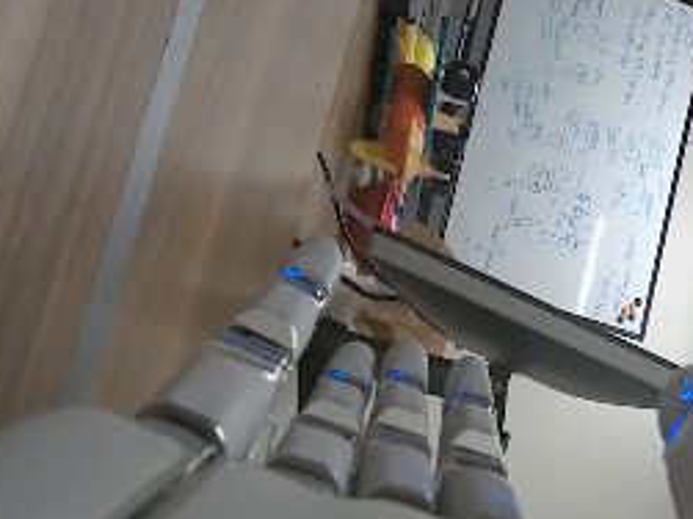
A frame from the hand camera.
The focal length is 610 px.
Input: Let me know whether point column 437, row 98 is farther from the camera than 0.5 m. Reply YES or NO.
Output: YES
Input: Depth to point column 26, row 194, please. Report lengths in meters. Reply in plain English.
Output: Depth: 0.215 m.
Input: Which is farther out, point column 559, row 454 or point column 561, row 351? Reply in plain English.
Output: That would be point column 559, row 454.
